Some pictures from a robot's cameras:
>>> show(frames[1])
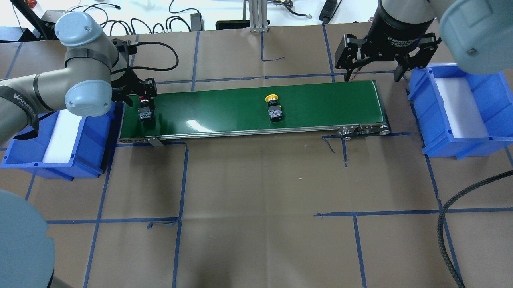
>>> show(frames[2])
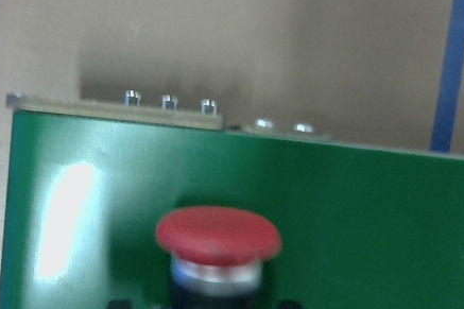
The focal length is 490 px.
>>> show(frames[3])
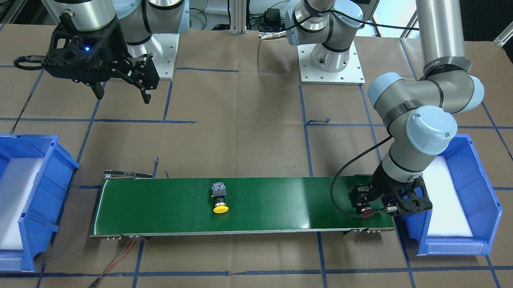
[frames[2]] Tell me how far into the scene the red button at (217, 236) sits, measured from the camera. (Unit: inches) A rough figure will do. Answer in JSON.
{"value_in": 6}

